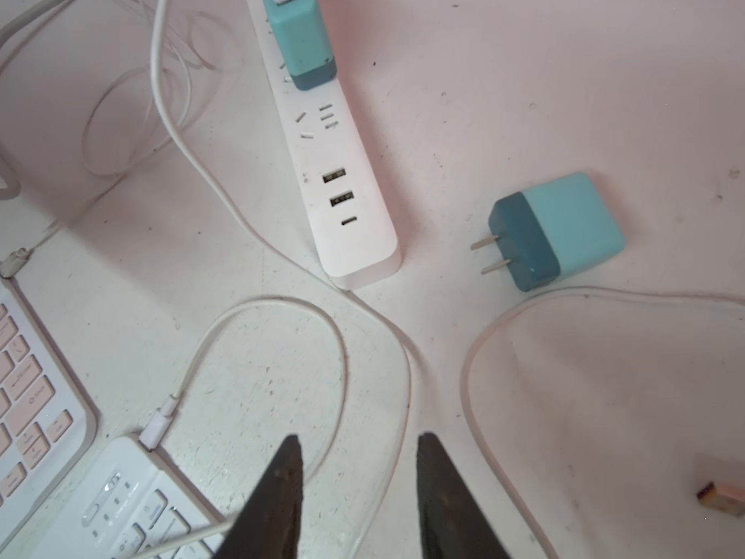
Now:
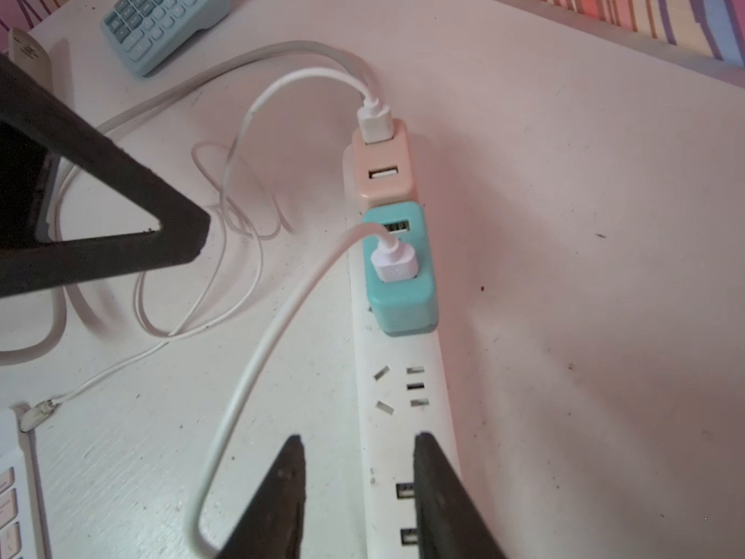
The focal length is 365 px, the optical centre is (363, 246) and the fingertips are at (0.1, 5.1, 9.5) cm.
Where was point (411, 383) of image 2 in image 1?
[324, 116]
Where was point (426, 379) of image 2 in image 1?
[335, 111]
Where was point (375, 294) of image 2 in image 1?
[274, 17]
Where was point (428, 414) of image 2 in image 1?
[340, 129]
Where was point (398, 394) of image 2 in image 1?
[315, 125]
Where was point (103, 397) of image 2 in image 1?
[71, 236]
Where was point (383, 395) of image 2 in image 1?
[304, 130]
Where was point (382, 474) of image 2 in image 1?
[312, 175]
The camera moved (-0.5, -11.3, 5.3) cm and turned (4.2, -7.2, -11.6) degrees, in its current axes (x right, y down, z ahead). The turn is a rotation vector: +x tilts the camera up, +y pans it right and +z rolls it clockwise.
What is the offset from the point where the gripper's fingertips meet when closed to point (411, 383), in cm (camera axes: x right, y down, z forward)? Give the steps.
Match in image 1: (324, 116)
Lens distortion: small, but non-square pixels can throw off triangulation
Depth by eye ≈ 16.4 cm
Right of the camera ≈ 2.2 cm
Down from the camera ≈ 5.8 cm
Offset = (right, down, depth) - fingertips = (2.2, 5.8, 16.4) - (0.1, 5.1, 9.5) = (2.1, 0.7, 6.9) cm
Between the fingers? no
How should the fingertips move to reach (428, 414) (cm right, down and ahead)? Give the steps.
Match in image 1: (340, 129)
Lens distortion: small, but non-square pixels can throw off triangulation
Depth by eye ≈ 15.8 cm
Right of the camera ≈ 2.9 cm
Down from the camera ≈ 6.8 cm
Offset = (right, down, depth) - fingertips = (2.9, 6.8, 15.8) - (0.1, 5.1, 9.5) = (2.8, 1.7, 6.3) cm
Between the fingers? no
